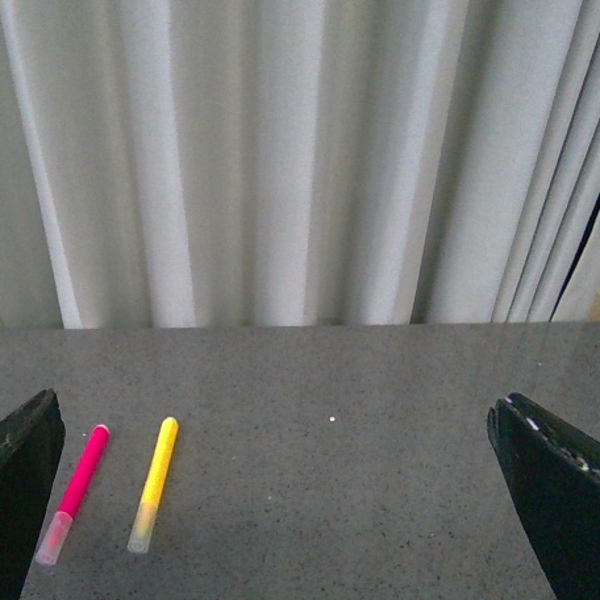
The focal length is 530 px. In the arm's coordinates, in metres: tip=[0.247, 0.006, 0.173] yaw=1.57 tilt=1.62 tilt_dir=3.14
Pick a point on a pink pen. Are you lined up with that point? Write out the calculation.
Pink pen: at (62, 520)
Where the gripper would land if lowered vertically: below the image
Offset right in the image: about -0.142 m
Offset up in the image: about 0.198 m
Image right, in the arm's axes = (cos(yaw), sin(yaw)) = (cos(1.57), sin(1.57)) = (0.001, 1.000)
Image up, in the arm's axes = (-sin(yaw), cos(yaw)) = (-1.000, 0.001)
Move = offset right * image right + offset up * image up = -0.142 * (0.001, 1.000) + 0.198 * (-1.000, 0.001) = (-0.198, -0.142) m
Goal = tip + move = (0.247, 0.006) + (-0.198, -0.142) = (0.049, -0.136) m
Length of the move = sqrt((-0.198)^2 + (-0.142)^2) = 0.244 m
Lined up (within 0.02 m)? 0.244 >= 0.02, so no
